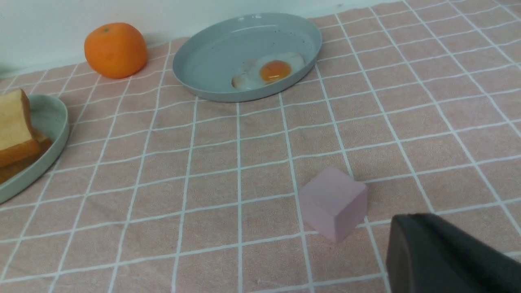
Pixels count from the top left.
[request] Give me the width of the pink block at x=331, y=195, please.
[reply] The pink block at x=331, y=195: about 1.9 inches.
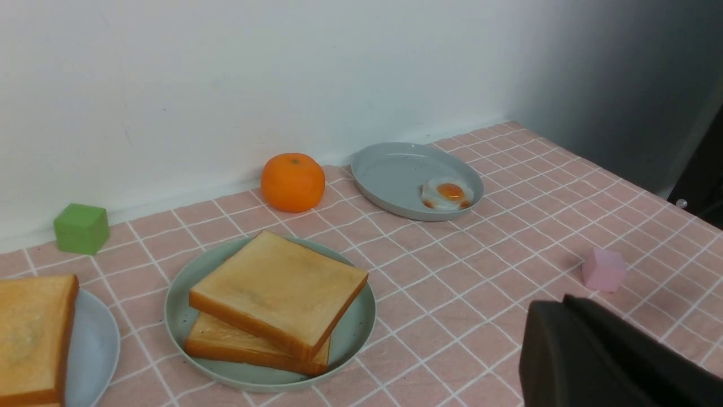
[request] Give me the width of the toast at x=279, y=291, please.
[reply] The toast at x=279, y=291: about 4.7 inches.
